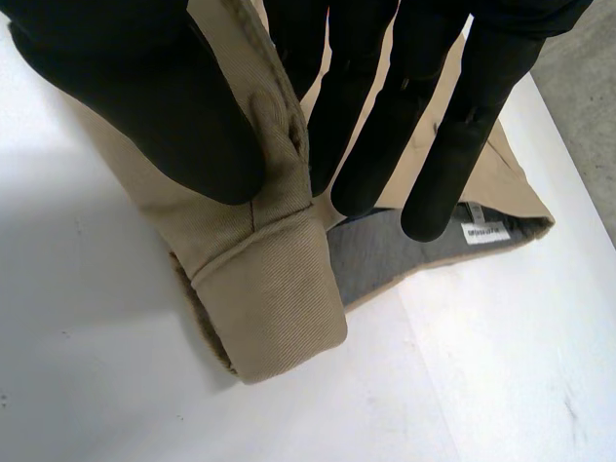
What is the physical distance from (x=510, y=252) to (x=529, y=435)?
0.487 feet

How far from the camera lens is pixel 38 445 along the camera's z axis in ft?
0.37

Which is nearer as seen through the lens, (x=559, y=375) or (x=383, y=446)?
(x=383, y=446)

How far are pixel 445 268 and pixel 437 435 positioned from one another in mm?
109

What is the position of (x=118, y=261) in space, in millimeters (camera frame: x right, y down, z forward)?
(-70, 11, 140)

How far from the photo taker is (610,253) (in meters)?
0.56

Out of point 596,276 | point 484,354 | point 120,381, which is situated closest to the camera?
point 120,381

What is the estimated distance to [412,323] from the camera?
0.753ft

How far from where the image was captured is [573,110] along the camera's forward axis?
604mm

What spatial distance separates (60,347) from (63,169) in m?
0.06

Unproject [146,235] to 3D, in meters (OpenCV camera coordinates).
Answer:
(-0.062, 0.002, 0.148)

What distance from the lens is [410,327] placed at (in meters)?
0.23

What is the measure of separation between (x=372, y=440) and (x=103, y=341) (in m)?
0.13

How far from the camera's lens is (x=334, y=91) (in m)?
0.13

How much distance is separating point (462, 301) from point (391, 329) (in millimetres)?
81

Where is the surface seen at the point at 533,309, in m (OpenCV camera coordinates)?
(0.196, 0.068, 0.334)

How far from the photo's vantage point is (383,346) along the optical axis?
0.21 meters

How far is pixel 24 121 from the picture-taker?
5.39 inches

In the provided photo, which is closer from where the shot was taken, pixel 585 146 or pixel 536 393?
pixel 536 393

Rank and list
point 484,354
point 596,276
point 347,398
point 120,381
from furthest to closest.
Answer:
point 596,276, point 484,354, point 347,398, point 120,381

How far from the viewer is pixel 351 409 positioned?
7.15 inches

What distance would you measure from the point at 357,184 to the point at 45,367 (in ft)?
0.38
